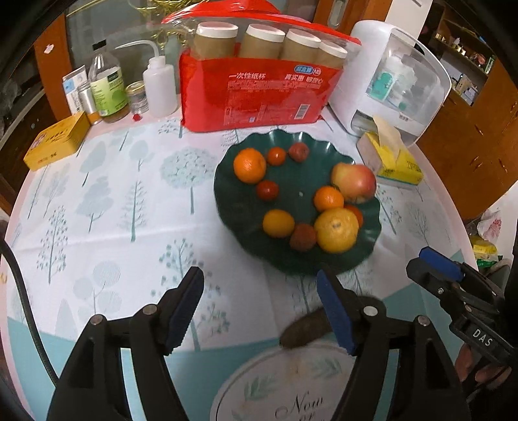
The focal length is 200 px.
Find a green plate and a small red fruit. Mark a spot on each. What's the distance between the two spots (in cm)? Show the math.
Green plate: pixel (227, 207), depth ~ 22.9 cm
Small red fruit: pixel (268, 190), depth ~ 24.6 cm
Gap across the image ~ 5.3 cm
Depth gap = 24.6 - 22.9 = 1.7 cm
Straight-line distance = sqrt(gap across the image**2 + depth gap**2) = sqrt(5.3**2 + 1.7**2) = 5.6 cm
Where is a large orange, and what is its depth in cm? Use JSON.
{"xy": [250, 165], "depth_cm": 24.4}
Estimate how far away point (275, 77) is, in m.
0.246
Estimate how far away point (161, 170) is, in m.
0.269
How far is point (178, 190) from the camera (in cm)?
25.6
